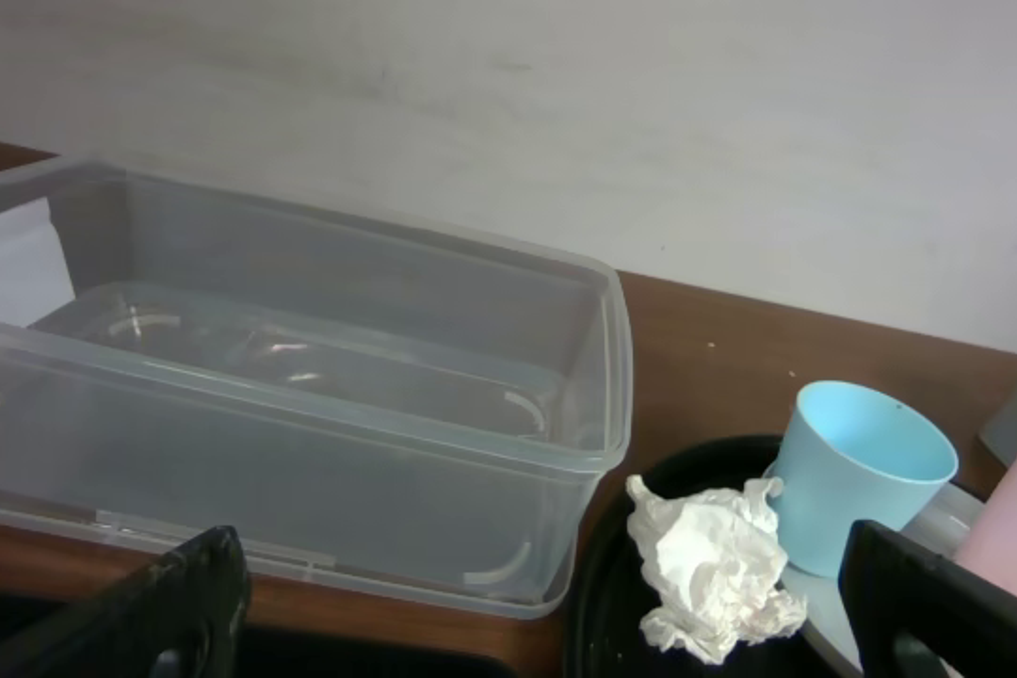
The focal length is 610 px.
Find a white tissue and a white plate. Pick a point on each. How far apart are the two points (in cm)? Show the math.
White tissue: at (705, 537), depth: about 27.7 cm
White plate: at (938, 528), depth: about 38.1 cm
Gap across the image: about 17.6 cm
Depth gap = 38.1 - 27.7 = 10.4 cm
Straight-line distance = sqrt(gap across the image^2 + depth gap^2) = sqrt(17.6^2 + 10.4^2) = 20.4 cm
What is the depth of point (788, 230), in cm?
61.2
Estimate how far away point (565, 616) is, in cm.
25.9
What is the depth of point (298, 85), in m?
0.55
